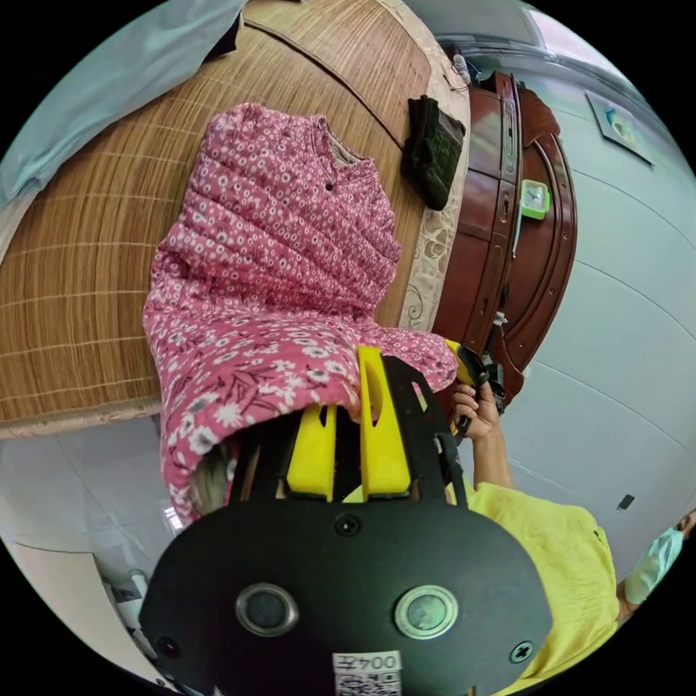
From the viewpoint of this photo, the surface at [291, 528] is 1.7 in away.
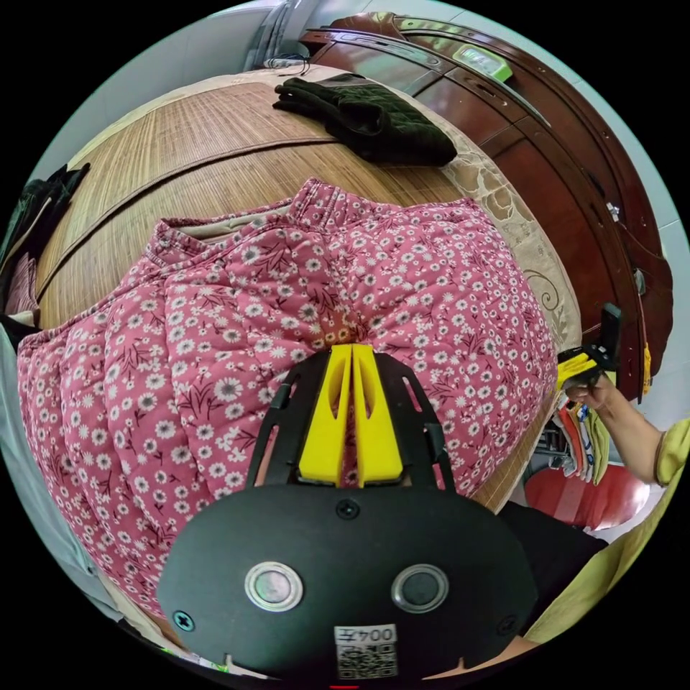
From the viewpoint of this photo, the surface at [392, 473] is 2.4 in away.
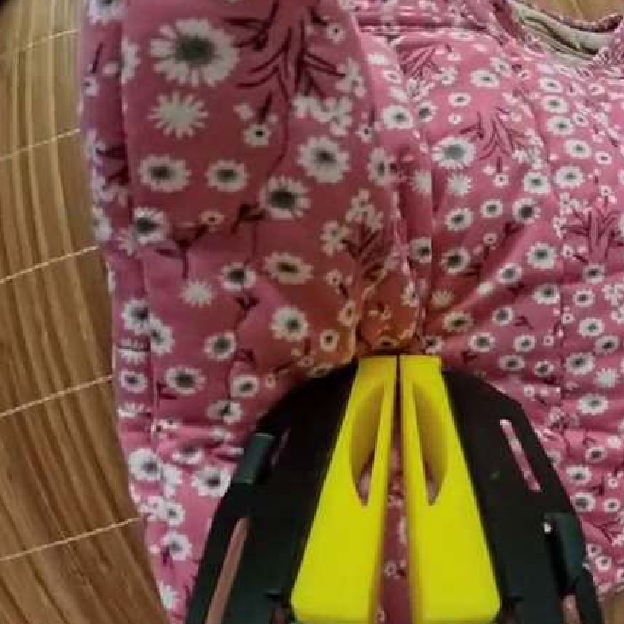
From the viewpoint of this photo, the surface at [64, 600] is 5.7 in away.
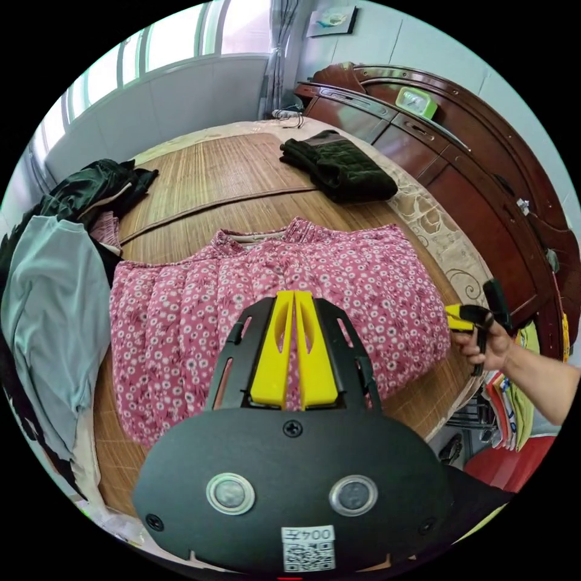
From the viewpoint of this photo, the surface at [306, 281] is 9.5 in away.
